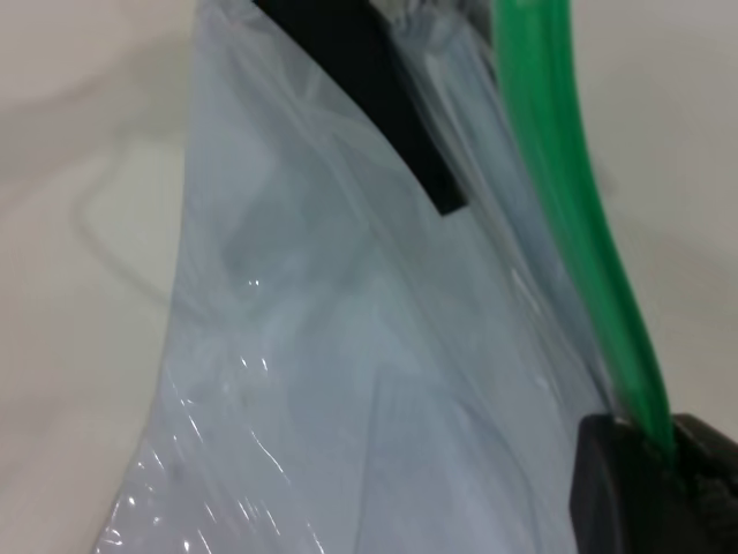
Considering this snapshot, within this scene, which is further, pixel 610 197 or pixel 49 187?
pixel 49 187

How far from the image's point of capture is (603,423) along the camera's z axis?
0.410 ft

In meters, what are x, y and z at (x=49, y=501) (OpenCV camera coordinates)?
(-0.128, 0.089, 0.288)

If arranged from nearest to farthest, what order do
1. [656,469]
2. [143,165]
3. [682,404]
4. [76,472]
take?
[656,469]
[682,404]
[76,472]
[143,165]

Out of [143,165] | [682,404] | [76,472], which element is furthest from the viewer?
[143,165]

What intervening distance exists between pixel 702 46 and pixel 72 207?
0.956 feet

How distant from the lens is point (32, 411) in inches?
11.95

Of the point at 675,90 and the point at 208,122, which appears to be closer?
the point at 675,90

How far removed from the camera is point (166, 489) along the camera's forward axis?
28.1 cm

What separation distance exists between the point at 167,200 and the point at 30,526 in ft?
0.493

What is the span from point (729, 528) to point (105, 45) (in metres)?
0.364

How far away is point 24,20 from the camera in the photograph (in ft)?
1.264

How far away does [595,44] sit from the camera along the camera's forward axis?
1.016 ft

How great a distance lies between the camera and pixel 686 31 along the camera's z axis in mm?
303

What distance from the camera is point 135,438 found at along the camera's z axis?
0.953 ft

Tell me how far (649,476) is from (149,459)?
0.227m

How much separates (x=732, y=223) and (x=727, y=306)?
0.034 m

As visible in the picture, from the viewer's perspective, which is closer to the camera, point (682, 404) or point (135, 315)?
point (682, 404)

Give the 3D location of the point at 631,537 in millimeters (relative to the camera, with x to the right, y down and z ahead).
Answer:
(35, 33, 93)

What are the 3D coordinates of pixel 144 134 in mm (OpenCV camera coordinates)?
(-106, -72, 343)

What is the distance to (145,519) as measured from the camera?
0.278 metres

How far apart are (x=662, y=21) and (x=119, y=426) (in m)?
0.289

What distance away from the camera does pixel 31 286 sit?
1.067ft
